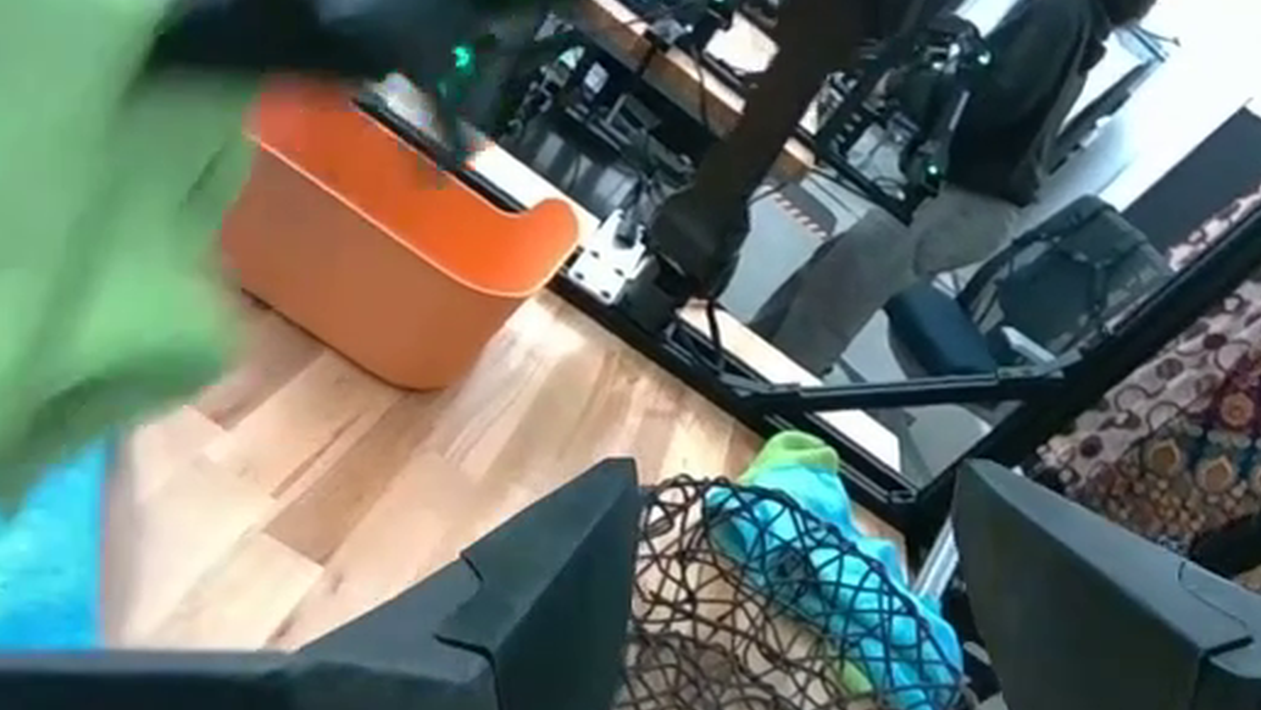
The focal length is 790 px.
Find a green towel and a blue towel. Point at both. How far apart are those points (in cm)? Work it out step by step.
Green towel: pixel (98, 152), depth ≈ 22.9 cm
Blue towel: pixel (884, 625), depth ≈ 58.2 cm
Offset across the image ≈ 39.2 cm
Depth offset = 58.2 - 22.9 = 35.3 cm
Total distance = √(offset across the image² + depth offset²) = √(39.2² + 35.3²) = 52.8 cm
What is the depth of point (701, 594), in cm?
57.3
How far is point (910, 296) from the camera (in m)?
2.72
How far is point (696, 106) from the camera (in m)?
1.68
